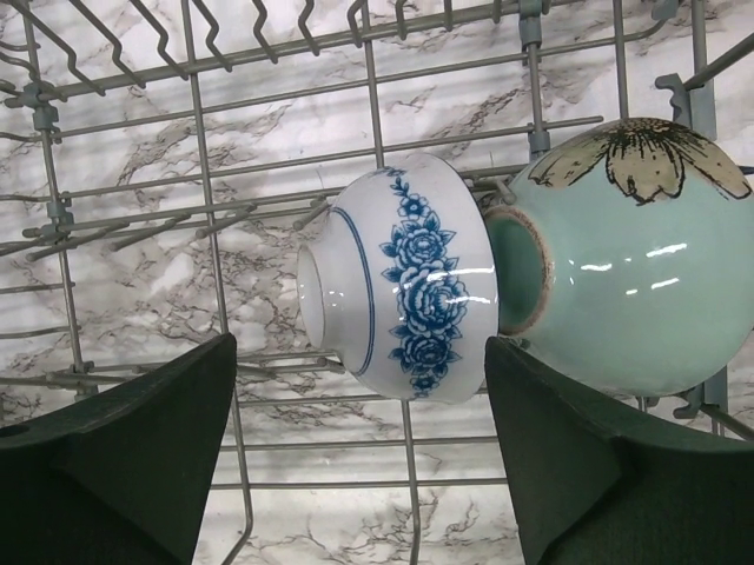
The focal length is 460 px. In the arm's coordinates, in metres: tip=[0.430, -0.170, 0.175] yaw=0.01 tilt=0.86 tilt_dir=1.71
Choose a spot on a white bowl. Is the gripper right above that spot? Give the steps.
White bowl: at (398, 285)
Spot straight below the gripper: (373, 336)
Error right in the image ≈ 0.009 m
Error up in the image ≈ 0.019 m
Image right, in the arm's axes = (cos(yaw), sin(yaw)) = (cos(0.01), sin(0.01)) = (1.000, 0.010)
Image up, in the arm's axes = (-sin(yaw), cos(yaw)) = (-0.010, 1.000)
Move = error right · image right + error up · image up = 0.009 · (1.000, 0.010) + 0.019 · (-0.010, 1.000) = (0.009, 0.019) m
New position = tip + move = (0.430, -0.170) + (0.009, 0.019) = (0.439, -0.151) m
Distance to move = √(0.009² + 0.019²) = 0.021 m
Lined up (within 0.02 m)? 0.021 ≥ 0.02, so no
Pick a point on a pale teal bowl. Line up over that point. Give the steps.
Pale teal bowl: at (624, 240)
Spot straight below the gripper: (373, 336)
Error right in the image ≈ 0.087 m
Error up in the image ≈ 0.035 m
Image right, in the arm's axes = (cos(yaw), sin(yaw)) = (cos(0.01), sin(0.01)) = (1.000, 0.010)
Image up, in the arm's axes = (-sin(yaw), cos(yaw)) = (-0.010, 1.000)
Move = error right · image right + error up · image up = 0.087 · (1.000, 0.010) + 0.035 · (-0.010, 1.000) = (0.087, 0.036) m
New position = tip + move = (0.430, -0.170) + (0.087, 0.036) = (0.517, -0.134) m
Distance to move = √(0.087² + 0.036²) = 0.094 m
Lined up before moving (within 0.02 m)? 0.094 ≥ 0.02, so no
